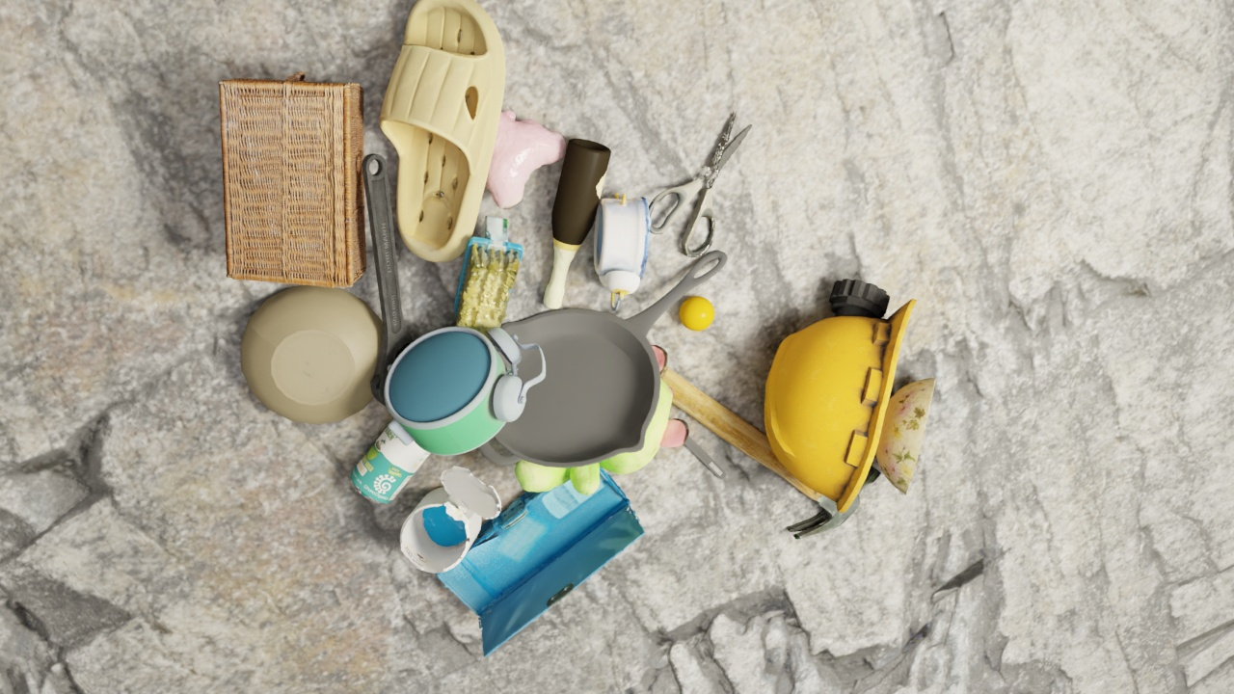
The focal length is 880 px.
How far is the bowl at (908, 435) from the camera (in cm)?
108.6
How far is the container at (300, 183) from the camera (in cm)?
83.6
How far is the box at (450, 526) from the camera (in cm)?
95.2
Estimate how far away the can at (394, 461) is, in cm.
96.7
